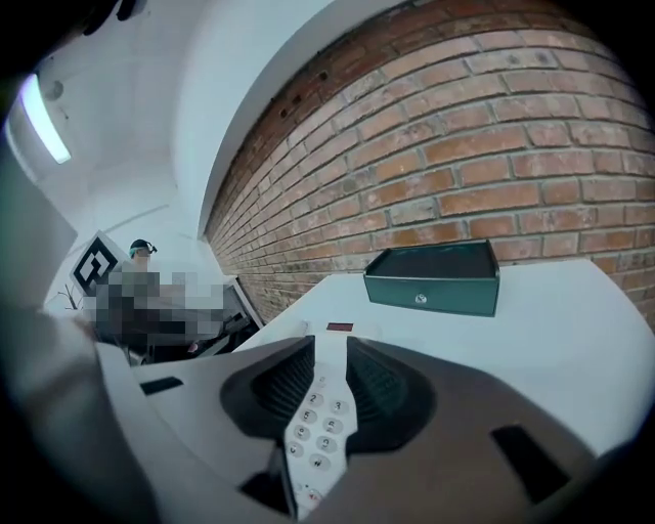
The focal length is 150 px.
Operator: Tell me the distance between the camera and the point at column 387, row 197. Use mm.
Robot: 363
Operator: Tell me the distance between the camera and the point at column 424, row 158. Use mm.
Robot: 273
Operator: Tell me the distance between the camera and the point at column 257, row 247. Use mm.
Robot: 927
Operator: Tell me the distance between the camera and the point at column 295, row 179. Use mm.
Robot: 516
Operator: Tell me the distance between the camera and the point at column 468, row 288. Use mm.
Robot: 185
Operator: Tell me the distance between the camera and the point at column 406, row 295. Use mm.
Robot: 266
Operator: What's the range from the camera to the point at column 419, row 335 in mm?
Robot: 214
Operator: distance the point at column 257, row 247 and the point at column 387, row 197
Use mm.
Robot: 833
